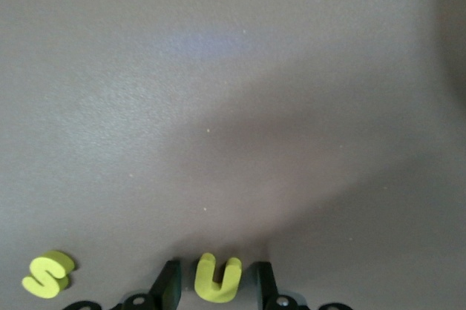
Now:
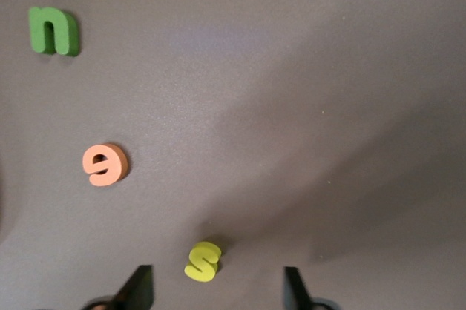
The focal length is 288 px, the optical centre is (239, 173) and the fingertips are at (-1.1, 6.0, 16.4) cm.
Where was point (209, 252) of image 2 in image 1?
[55, 266]
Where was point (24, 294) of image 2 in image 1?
out of view
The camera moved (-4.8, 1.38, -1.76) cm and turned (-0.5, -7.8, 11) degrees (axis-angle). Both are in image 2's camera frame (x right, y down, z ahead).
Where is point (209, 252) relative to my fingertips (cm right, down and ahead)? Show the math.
Same point in image 1: (55, 266)
Lens distortion: small
Corrected for the turn = (55, 266) rotated by (0.5, 7.8, -11) degrees = (125, 284)
Shift in x = 125 - 209 = -84 px
Pixels from centre = 125 - 239 = -114 px
Depth = (focal length * move right - pixels from centre * move ahead) / shift = (288 * (-4.8) - (-114) * (-1.76)) / (-84) = (-1382.4 - 200.64) / (-84) = -1583.04 / (-84) = 18.8 cm
Right of the camera = (x - centre x) * depth / focal length = (209 - 239) * 18.8 / 288 = -2.0 cm
Down from the camera = (y - centre y) * depth / focal length = (252 - 173) * 18.8 / 288 = 5.2 cm
From the fingertips = (right, down, depth) - fingertips = (-2.0, 5.2, 18.8) - (-1.1, 6.0, 16.4) = (-0.9, -0.8, 2.4) cm
Would closing now pinch that exact spot? no
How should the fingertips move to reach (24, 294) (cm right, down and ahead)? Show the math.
Same point in image 1: out of view, so can't triangulate
Depth: about 21.7 cm
Right of the camera: about -16.4 cm
Down from the camera: about 9.2 cm
From the fingertips = (right, down, depth) - fingertips = (-16.4, 9.2, 21.7) - (-1.1, 6.0, 16.4) = (-15.3, 3.2, 5.3) cm
Would closing now pinch that exact spot? no
